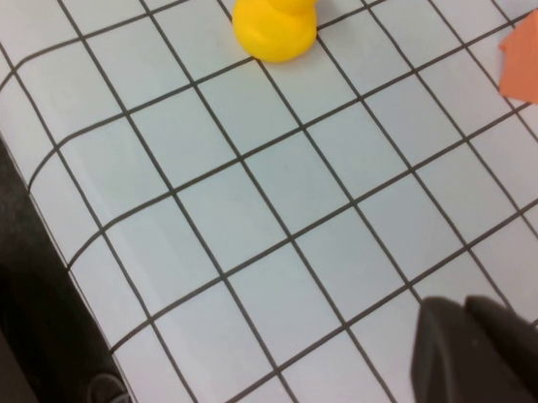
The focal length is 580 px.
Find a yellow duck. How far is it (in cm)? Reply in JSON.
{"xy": [277, 11], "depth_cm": 30.6}
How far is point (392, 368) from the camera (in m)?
0.267
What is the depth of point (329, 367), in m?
0.263
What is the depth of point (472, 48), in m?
0.339
